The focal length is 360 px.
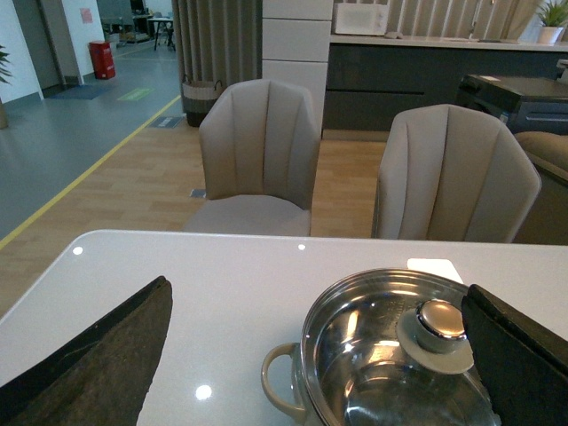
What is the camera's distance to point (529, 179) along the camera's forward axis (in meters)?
1.02

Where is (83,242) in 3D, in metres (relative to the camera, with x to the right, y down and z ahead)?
(-0.422, 0.052, 0.746)

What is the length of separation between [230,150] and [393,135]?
2.228 ft

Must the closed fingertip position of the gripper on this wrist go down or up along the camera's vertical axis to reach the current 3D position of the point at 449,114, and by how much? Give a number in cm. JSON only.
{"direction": "up", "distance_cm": 34.0}

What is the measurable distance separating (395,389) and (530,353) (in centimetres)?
39.8

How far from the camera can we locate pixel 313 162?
1.35 m

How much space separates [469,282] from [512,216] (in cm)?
55.4

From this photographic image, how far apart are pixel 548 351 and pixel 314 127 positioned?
1.29 metres

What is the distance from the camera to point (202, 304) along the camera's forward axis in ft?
1.97

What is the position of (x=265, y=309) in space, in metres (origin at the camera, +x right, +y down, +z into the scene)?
(-0.029, 0.152, 0.594)

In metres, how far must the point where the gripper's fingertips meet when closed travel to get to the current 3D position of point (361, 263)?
0.62

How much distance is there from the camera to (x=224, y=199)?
1.51 metres

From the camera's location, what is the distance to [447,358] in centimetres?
29.9

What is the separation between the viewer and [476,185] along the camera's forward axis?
110.7 cm

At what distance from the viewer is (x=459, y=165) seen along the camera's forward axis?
110.4 centimetres

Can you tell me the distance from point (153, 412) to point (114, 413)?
42.4 cm

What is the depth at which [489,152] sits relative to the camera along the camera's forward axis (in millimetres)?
1067

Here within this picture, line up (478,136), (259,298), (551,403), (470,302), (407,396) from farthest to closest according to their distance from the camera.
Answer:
(478,136)
(259,298)
(407,396)
(470,302)
(551,403)

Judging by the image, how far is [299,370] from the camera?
13.22 inches

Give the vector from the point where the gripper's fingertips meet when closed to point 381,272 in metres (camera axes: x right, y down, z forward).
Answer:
(0.109, 0.044, 0.325)

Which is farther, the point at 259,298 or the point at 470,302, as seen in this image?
the point at 259,298

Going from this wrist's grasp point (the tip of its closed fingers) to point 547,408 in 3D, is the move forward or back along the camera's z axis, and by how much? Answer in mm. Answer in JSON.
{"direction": "back", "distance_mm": 29}

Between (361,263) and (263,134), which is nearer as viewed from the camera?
(361,263)

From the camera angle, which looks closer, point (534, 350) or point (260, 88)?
point (534, 350)

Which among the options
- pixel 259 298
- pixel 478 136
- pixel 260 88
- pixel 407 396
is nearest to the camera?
pixel 407 396

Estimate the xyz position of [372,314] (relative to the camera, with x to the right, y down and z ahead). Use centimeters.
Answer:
(10.7, 11.6, 42.5)

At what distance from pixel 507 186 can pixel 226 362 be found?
989 millimetres
